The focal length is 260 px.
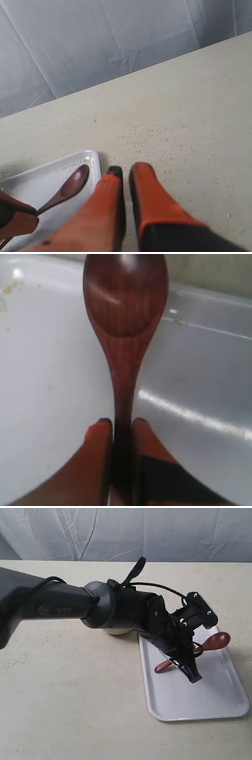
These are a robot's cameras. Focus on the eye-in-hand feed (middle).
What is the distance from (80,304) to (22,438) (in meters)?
0.09

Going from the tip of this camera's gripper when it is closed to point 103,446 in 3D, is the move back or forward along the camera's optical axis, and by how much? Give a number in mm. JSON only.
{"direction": "back", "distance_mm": 30}

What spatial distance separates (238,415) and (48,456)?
0.10 metres

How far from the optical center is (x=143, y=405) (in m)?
0.14

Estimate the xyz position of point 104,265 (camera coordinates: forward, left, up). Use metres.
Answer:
(0.103, 0.009, 0.047)

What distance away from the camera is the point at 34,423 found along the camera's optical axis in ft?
0.48

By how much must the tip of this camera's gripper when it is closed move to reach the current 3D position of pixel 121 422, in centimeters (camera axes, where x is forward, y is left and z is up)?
(-1.2, 0.1, 0.9)

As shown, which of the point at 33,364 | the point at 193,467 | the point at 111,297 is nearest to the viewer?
the point at 111,297

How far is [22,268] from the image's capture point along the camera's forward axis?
6.52 inches

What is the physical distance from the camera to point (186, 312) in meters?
0.15

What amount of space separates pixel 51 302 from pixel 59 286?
1.2cm

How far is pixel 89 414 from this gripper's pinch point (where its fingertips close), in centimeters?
3.3

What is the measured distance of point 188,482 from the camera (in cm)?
7.2

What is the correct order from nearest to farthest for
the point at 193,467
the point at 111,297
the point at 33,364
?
the point at 111,297 < the point at 193,467 < the point at 33,364

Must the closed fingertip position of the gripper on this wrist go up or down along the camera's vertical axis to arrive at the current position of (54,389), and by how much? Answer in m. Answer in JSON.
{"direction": "up", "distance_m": 0.021}

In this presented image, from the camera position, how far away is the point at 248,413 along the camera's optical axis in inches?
5.43

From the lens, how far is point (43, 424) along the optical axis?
0.15 metres

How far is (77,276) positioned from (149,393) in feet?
0.28

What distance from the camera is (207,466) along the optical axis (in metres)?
0.13

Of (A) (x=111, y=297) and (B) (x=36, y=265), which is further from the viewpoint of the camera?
(B) (x=36, y=265)

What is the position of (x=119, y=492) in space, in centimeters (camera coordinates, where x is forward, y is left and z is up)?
(10.8, 0.3, -4.5)

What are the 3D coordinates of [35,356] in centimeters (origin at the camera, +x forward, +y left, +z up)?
(15.7, 5.6, 1.5)

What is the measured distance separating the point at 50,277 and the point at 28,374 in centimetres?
6.4

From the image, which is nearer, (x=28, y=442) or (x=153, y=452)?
(x=153, y=452)

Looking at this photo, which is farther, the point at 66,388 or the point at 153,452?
the point at 66,388

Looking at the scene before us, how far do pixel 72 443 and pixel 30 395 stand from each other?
38 mm

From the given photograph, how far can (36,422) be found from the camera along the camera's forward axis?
0.485ft
